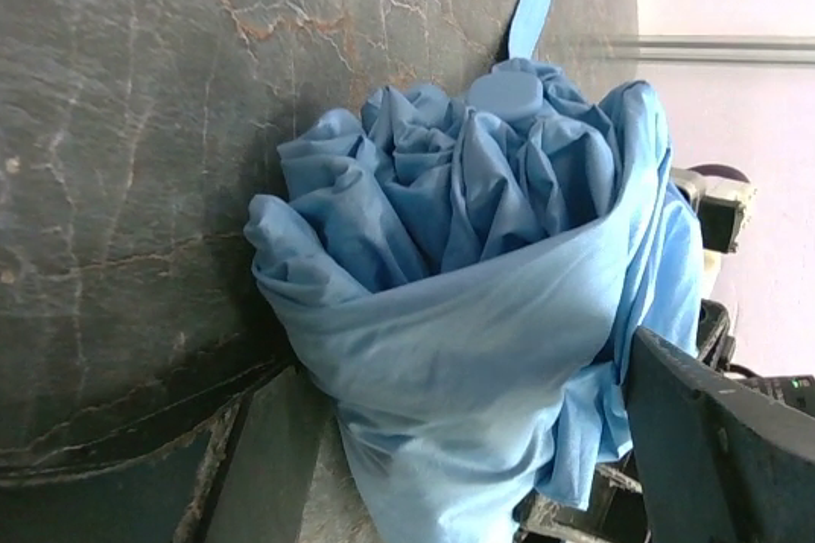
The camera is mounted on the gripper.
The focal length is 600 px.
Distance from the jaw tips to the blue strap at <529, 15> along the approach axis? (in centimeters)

19.8 centimeters

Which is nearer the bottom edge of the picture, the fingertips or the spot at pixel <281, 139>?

the fingertips

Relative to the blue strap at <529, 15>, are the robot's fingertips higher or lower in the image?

lower

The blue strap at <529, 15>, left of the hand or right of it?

right

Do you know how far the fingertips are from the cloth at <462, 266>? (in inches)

1.7 inches

